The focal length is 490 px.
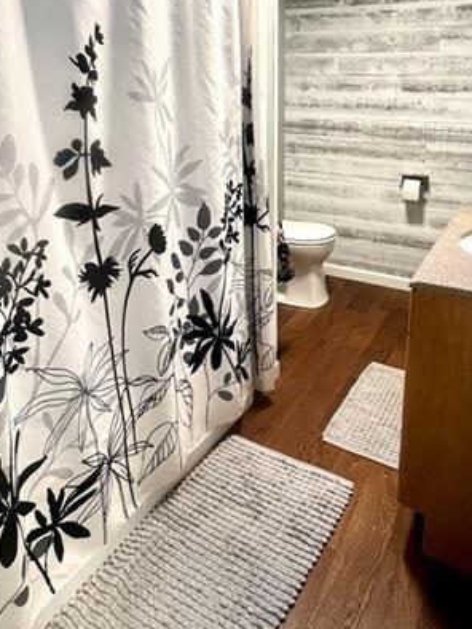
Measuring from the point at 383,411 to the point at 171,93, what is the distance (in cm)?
162

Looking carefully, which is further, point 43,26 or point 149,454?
point 149,454

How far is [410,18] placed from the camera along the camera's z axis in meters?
2.43

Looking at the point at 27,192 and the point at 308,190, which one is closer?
the point at 27,192

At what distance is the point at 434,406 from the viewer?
1473 millimetres

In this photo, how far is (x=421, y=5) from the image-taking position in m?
2.37

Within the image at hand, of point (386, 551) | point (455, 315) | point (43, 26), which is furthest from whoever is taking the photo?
point (386, 551)

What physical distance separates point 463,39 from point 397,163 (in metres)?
0.81

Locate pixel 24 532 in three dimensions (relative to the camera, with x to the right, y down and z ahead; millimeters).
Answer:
(-509, 502, 1424)

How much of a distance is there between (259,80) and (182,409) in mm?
1282

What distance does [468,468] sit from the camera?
149 cm

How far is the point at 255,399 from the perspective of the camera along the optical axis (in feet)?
7.83

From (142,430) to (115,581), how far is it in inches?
15.8

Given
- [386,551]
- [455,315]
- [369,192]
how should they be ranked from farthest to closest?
[369,192]
[386,551]
[455,315]

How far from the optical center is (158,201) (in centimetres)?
151

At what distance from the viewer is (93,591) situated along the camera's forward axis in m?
1.66

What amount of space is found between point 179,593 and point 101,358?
2.31 feet

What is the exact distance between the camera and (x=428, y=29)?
2.41 meters

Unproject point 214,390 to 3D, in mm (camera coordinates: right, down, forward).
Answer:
(-71, 260, 2019)

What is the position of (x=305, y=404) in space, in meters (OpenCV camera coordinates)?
(0.32, 0.37, 2.33)

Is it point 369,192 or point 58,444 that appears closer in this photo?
point 58,444

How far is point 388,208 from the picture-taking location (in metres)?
3.01

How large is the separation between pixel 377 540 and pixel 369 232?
194cm
